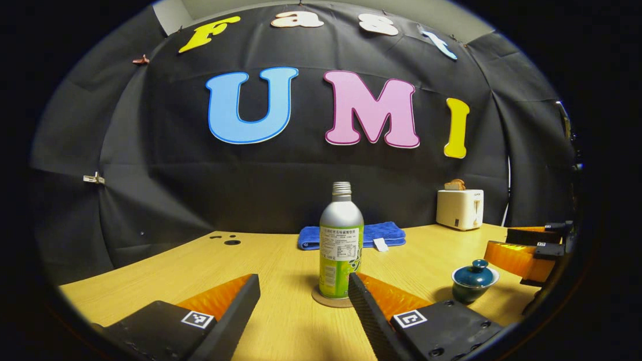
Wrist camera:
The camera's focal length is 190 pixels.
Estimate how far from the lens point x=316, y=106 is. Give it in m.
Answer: 0.508 m
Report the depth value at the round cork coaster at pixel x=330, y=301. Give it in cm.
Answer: 20.3 cm
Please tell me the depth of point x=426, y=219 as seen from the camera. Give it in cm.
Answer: 62.5 cm
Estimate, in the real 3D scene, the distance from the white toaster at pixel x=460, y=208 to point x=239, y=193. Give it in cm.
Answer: 75.6 cm
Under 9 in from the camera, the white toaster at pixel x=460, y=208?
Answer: No
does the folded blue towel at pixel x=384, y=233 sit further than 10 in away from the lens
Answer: Yes
